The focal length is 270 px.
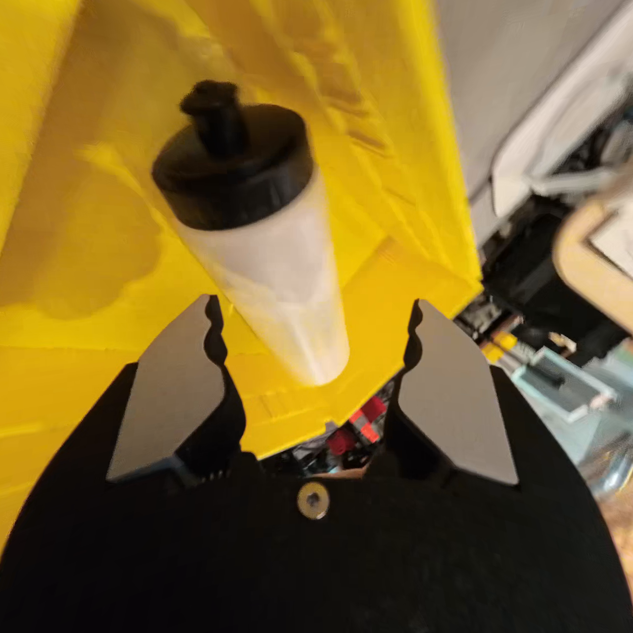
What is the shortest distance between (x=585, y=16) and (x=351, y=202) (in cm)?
26.6

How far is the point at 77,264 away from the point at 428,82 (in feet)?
0.557

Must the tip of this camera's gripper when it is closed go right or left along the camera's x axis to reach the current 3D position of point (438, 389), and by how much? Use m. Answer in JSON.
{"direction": "right", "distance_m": 0.036}

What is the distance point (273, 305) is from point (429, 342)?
77 millimetres

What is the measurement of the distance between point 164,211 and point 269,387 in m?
0.181

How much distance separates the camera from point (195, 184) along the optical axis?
8.7 centimetres

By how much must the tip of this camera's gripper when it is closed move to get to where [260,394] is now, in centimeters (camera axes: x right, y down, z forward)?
(-5.3, 8.4, 10.8)

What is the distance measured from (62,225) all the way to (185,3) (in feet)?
0.340

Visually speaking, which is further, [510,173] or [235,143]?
[510,173]

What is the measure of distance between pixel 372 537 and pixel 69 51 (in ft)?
0.547

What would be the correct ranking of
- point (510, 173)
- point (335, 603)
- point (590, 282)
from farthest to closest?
point (510, 173), point (590, 282), point (335, 603)

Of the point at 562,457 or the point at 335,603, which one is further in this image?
the point at 562,457

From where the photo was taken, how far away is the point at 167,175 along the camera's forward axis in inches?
3.57

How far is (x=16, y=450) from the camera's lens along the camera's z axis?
0.120 meters

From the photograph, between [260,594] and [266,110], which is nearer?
[260,594]

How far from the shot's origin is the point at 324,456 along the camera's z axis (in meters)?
4.930

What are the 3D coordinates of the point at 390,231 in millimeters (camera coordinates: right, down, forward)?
(68, -79, 246)

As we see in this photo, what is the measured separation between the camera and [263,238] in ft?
0.340

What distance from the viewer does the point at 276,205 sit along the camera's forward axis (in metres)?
0.096

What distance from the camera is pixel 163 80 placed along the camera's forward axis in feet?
0.360

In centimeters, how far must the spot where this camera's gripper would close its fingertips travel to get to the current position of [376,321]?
16.2

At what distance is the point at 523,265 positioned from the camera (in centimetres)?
141.7

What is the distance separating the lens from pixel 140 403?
0.232 feet

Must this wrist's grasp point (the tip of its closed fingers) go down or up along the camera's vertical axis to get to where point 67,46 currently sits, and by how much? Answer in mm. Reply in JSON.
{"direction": "up", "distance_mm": 82}

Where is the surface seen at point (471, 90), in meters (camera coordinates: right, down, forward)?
(0.125, -0.182, 0.214)

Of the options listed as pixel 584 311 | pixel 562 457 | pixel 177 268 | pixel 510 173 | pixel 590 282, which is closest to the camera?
pixel 562 457

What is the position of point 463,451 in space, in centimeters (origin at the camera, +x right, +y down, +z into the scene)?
(3.4, 3.1, 6.1)
